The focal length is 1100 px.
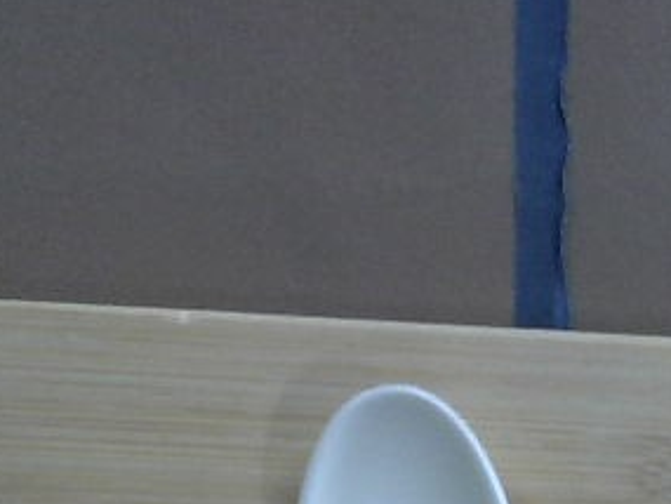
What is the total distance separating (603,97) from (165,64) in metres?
0.078

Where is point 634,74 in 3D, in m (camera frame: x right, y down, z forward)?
(0.053, -0.031, 0.198)

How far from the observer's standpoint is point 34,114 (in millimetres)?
198

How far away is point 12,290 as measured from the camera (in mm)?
189

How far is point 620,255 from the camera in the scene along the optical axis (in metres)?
0.189

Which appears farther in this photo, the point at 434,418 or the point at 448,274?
the point at 448,274

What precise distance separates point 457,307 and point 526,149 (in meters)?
0.031

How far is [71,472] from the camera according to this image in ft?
0.542

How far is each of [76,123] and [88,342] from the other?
0.045 meters

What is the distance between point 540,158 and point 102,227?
77 millimetres

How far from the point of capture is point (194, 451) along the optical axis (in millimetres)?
166

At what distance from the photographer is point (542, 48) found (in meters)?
0.200

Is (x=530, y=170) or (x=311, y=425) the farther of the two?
(x=530, y=170)

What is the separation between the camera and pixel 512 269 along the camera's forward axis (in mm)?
188

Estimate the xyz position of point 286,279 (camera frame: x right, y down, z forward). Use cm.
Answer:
(-0.8, 0.5, 18.9)

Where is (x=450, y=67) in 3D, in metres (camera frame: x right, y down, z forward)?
(0.021, -0.033, 0.199)

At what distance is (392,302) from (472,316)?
0.55 inches

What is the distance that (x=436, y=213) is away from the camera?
0.628ft

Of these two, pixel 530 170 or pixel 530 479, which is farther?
pixel 530 170

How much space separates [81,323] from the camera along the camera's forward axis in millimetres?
172
